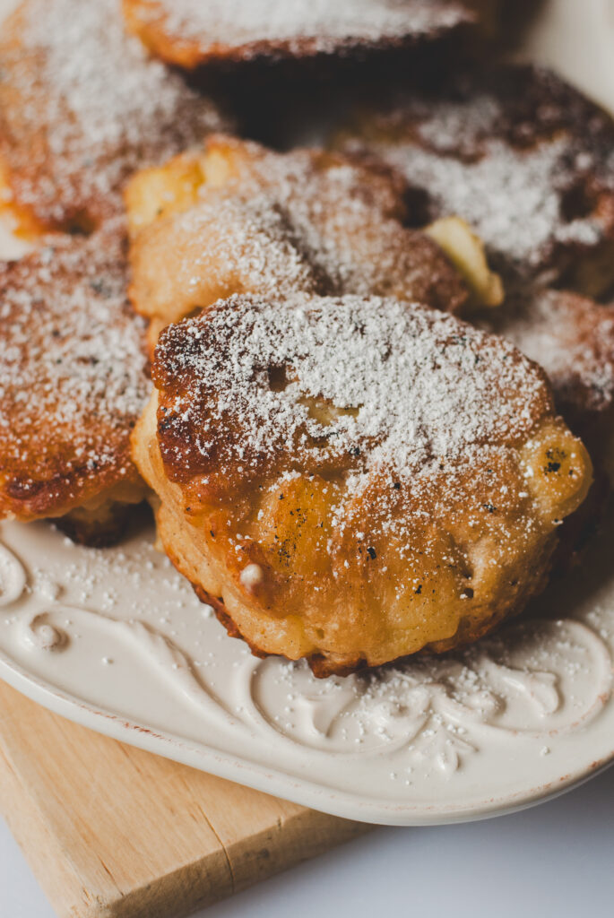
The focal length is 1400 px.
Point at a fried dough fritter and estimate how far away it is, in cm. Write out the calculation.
Pixel: (352, 473)
Edges: (140, 422), (554, 525)
Size in the image = sqrt((554 - 140)**2 + (525 - 422)**2) = 427 px
Physical size ~ 7.8 cm
Distance from the camera = focal length * physical size / size in the image = 1400 * 7.8 / 427 = 25.6 cm
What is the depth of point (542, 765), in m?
0.248
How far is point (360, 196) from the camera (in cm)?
30.3
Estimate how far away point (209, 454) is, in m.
0.247
